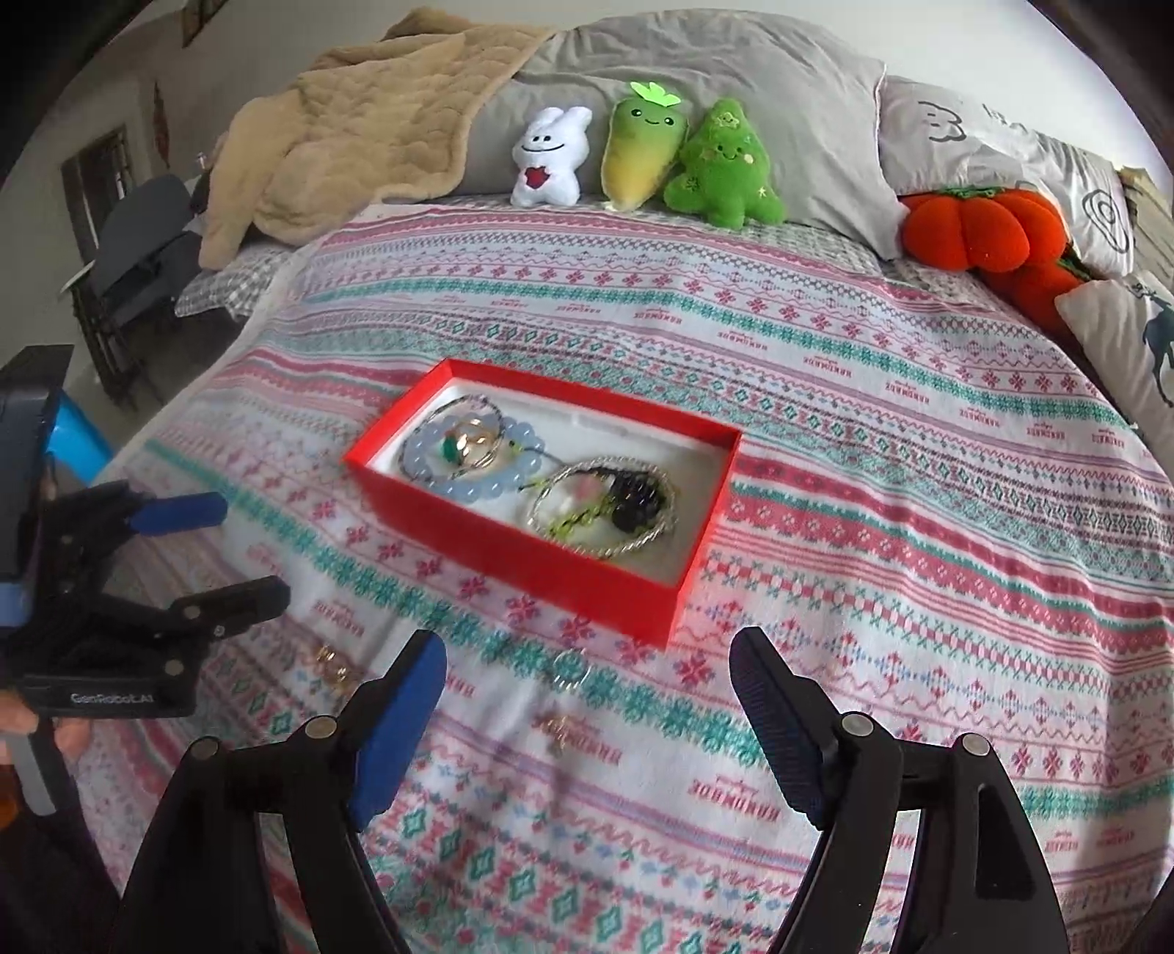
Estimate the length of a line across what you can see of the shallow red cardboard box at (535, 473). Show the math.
True size: about 10.5 cm
Endpoints: (496, 577), (570, 383)
Size in the image = sqrt((570 - 496)^2 + (577 - 383)^2) = 208 px
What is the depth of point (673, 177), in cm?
50.1
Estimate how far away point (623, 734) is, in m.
0.168
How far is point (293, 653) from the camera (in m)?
0.193
